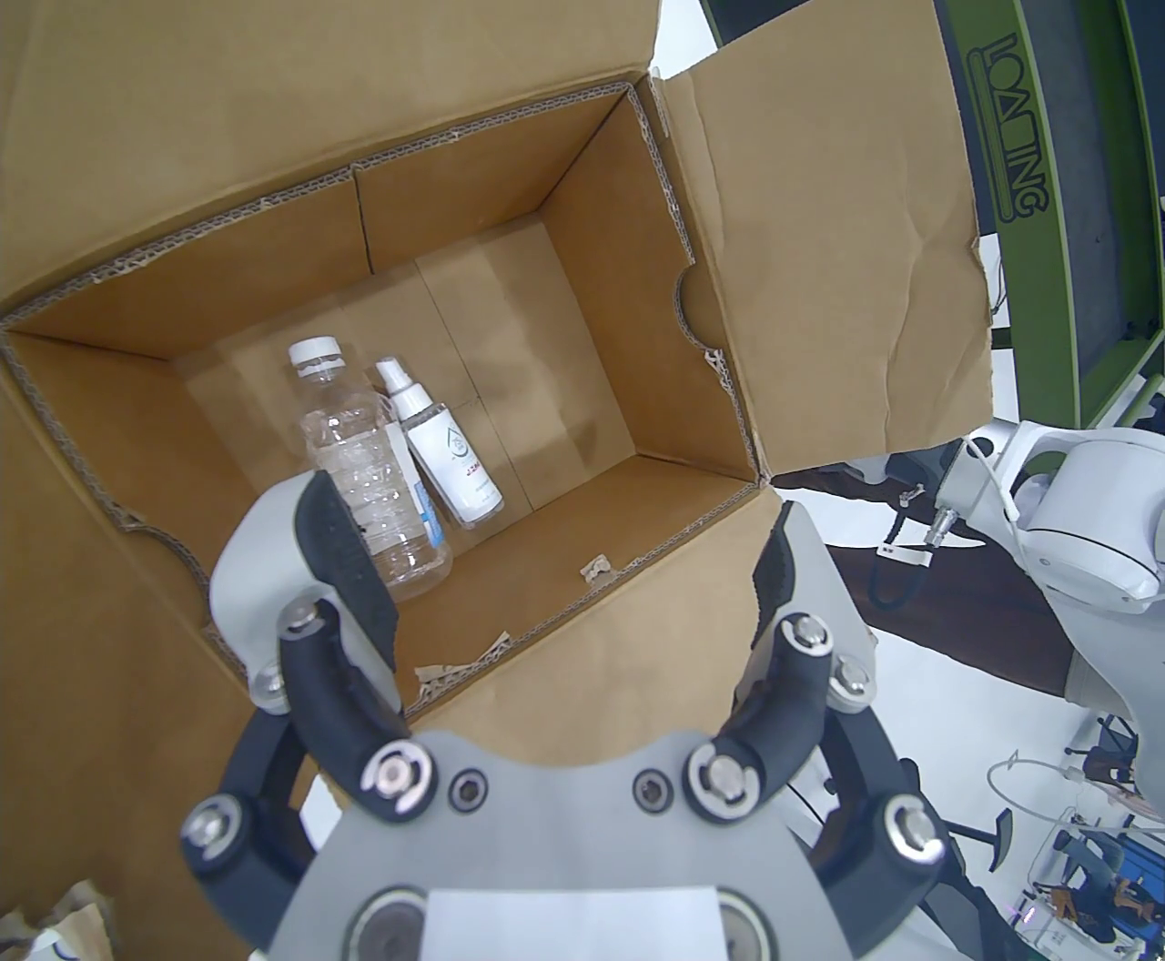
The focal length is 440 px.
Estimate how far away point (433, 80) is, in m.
0.161
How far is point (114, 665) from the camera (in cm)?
12.7
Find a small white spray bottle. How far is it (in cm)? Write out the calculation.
Location: (443, 445)
Opposite edges: (385, 357), (485, 519)
Size in the image = sqrt((485 - 385)^2 + (519 - 357)^2) = 190 px
Actual size ≈ 13.8 cm
Distance from the camera = focal length * actual size / size in the image = 440 * 13.8 / 190 = 32.0 cm
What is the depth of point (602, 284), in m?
0.321
